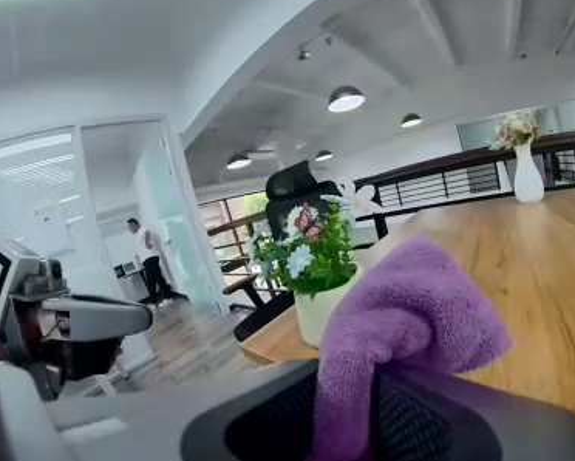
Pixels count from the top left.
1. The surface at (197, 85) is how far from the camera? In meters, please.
2.302 m
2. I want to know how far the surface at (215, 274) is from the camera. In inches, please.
109.4 in
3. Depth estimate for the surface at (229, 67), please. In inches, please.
72.4 in
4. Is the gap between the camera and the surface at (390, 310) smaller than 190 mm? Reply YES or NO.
YES
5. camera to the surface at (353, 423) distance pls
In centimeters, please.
7.6 cm
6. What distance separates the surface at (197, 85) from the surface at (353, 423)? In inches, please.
115.0 in
